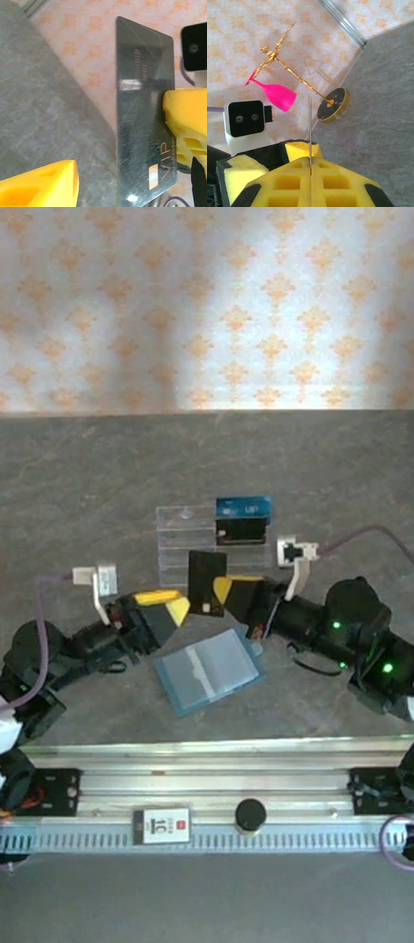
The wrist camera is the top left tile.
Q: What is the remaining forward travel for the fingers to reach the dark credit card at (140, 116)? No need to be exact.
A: 3 centimetres
